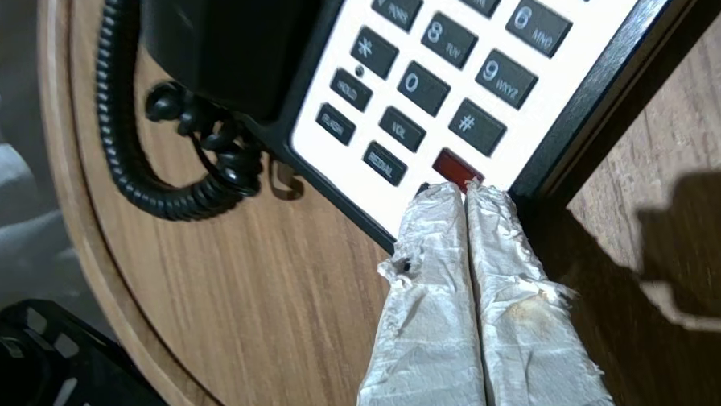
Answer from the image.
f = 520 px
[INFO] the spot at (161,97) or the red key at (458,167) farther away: The spot at (161,97).
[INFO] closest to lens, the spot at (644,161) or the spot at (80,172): The spot at (644,161).
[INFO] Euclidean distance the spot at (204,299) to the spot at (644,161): 19.9 cm.
